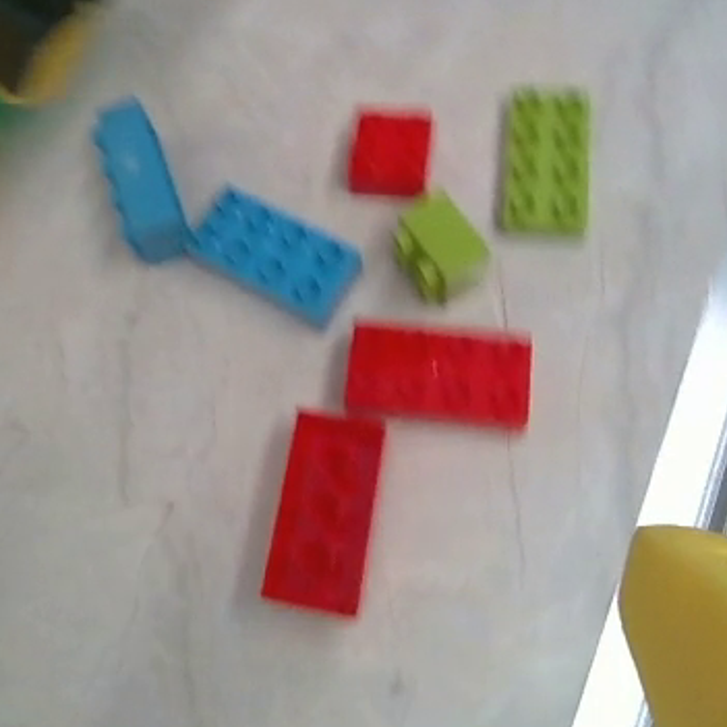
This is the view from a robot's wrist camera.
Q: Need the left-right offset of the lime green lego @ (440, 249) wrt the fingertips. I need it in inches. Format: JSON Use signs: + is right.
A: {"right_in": 2.4}
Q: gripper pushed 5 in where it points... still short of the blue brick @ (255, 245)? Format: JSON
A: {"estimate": true}
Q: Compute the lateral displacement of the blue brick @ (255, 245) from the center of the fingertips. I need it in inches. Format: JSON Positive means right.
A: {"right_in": -0.2}
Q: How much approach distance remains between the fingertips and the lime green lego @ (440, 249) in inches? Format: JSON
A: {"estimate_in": 7.7}
